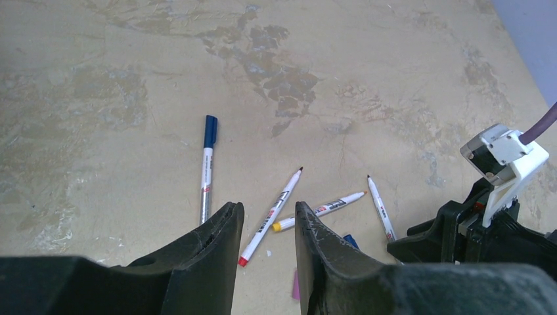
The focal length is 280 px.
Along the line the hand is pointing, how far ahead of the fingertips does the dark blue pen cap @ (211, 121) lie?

Something like 171 mm.

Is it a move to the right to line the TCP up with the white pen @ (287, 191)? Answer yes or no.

Yes.

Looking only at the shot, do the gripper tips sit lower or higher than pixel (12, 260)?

The gripper tips are higher in the shot.

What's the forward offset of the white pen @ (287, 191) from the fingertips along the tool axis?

That'd be 114 mm.

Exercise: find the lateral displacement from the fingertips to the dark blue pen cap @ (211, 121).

75 mm left.

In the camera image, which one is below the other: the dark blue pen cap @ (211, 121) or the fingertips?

In the camera image, the fingertips are below the dark blue pen cap @ (211, 121).

